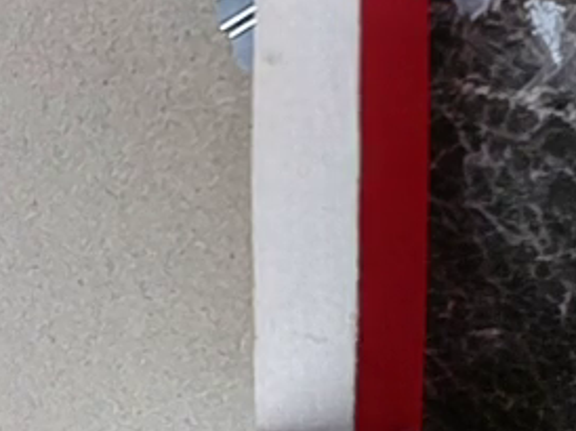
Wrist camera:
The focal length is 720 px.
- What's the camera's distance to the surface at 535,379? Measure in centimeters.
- Approximately 9.4 centimeters
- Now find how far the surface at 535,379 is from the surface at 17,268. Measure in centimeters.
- Approximately 10.2 centimeters
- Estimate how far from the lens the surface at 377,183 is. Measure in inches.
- Approximately 3.4 inches
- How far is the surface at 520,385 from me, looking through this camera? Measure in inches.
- Approximately 3.7 inches
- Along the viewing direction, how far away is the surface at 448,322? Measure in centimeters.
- Approximately 10.0 centimeters
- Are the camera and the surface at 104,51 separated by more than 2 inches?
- Yes
